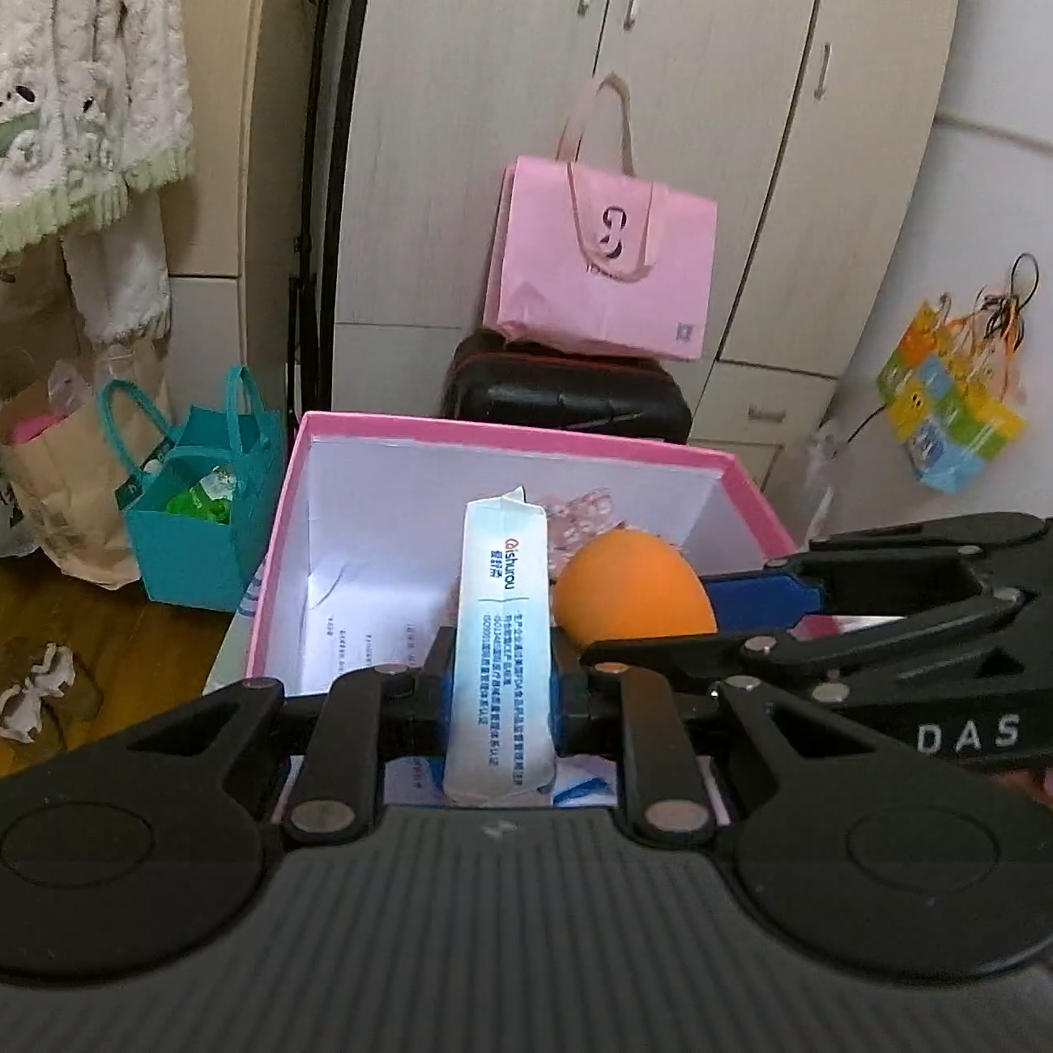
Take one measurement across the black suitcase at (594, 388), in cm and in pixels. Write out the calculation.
Actual size ≈ 35.8 cm
Edges: (448, 372), (684, 398)
Size in pixels = √((684 - 448)² + (398 - 372)²) = 237 px
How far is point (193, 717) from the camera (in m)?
0.082
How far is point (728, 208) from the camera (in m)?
0.882
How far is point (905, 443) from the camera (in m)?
0.850
